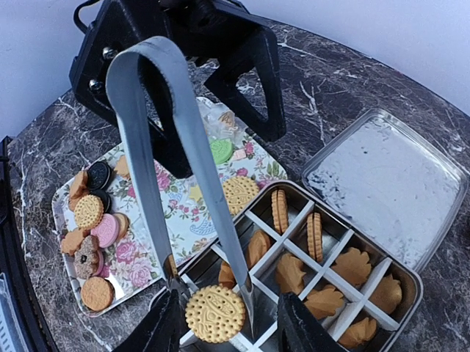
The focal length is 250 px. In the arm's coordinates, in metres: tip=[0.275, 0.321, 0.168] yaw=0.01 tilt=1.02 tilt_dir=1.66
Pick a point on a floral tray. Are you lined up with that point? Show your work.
Floral tray: at (131, 268)
Going straight down, the gripper lands at: (246, 311)
Gap right in the picture ≈ -0.138 m
Gap up in the picture ≈ 0.048 m
Picture right, in the arm's axes = (cos(yaw), sin(yaw)) = (cos(0.01), sin(0.01)) = (1.000, 0.010)
Picture up, in the arm's axes = (-sin(yaw), cos(yaw)) = (-0.010, 1.000)
Move = gap right · picture right + gap up · picture up = -0.138 · (1.000, 0.010) + 0.048 · (-0.010, 1.000) = (-0.138, 0.047) m
Target = tip + move = (0.275, 0.321) + (-0.138, 0.047) = (0.137, 0.368) m
Length of the move = √((-0.138)² + 0.047²) = 0.146 m
Lined up (within 0.02 m)? 0.146 ≥ 0.02, so no
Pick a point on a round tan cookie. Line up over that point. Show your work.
Round tan cookie: at (214, 308)
Going straight down, the gripper lands at: (246, 311)
Gap right in the picture ≈ -0.025 m
Gap up in the picture ≈ 0.003 m
Picture right, in the arm's axes = (cos(yaw), sin(yaw)) = (cos(0.01), sin(0.01)) = (1.000, 0.010)
Picture up, in the arm's axes = (-sin(yaw), cos(yaw)) = (-0.010, 1.000)
Move = gap right · picture right + gap up · picture up = -0.025 · (1.000, 0.010) + 0.003 · (-0.010, 1.000) = (-0.025, 0.003) m
Target = tip + move = (0.275, 0.321) + (-0.025, 0.003) = (0.250, 0.324) m
Length of the move = √((-0.025)² + 0.003²) = 0.025 m
Lined up to begin with (within 0.02 m)? 0.025 ≥ 0.02, so no
